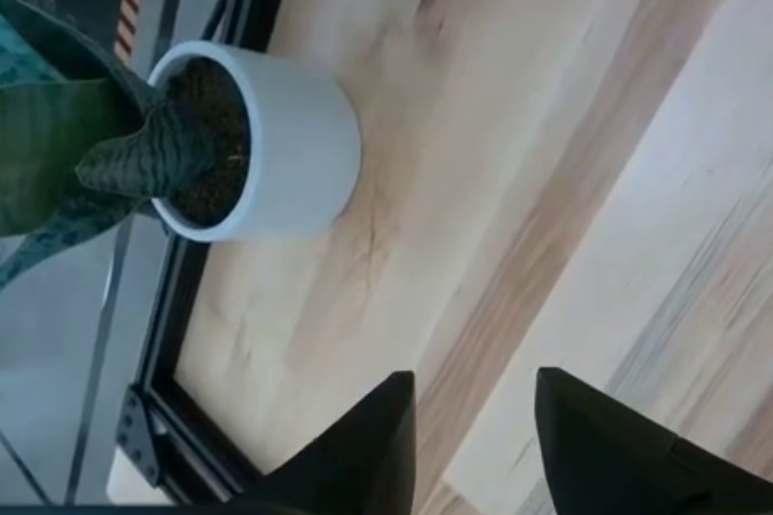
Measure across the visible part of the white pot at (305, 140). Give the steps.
Real size ~ 9.0 cm
Edge pixels: (254, 52), (259, 235)
Apparent size = sqrt((259 - 254)**2 + (235 - 52)**2) = 183 px
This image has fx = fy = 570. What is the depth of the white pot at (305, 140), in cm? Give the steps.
Distance from the camera = focal length * real size / apparent size = 570 * 9.0 / 183 = 28.0 cm
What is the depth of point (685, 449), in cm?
7.1
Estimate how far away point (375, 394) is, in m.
0.091
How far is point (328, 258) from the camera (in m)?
0.341
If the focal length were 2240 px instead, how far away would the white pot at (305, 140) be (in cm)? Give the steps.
Distance from the camera = focal length * real size / apparent size = 2240 * 9.0 / 183 = 110.2 cm
